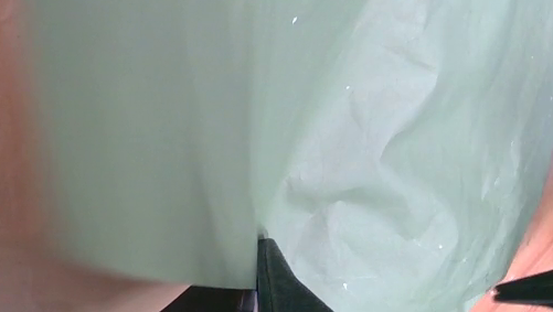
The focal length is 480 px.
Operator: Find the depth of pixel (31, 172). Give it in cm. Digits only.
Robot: 10.1
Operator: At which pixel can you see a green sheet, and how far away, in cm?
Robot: (223, 103), 13.0 cm
